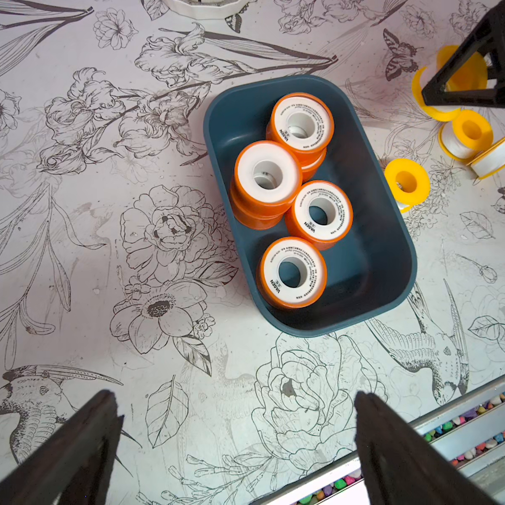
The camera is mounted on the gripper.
Horizontal side of the orange spool seen at (301, 121) where the fingertips appear: left
For the yellow-flanged sealing tape spool seen at (407, 177) to get to the orange spool seen at (301, 121), it must be dragged across the image to the left.
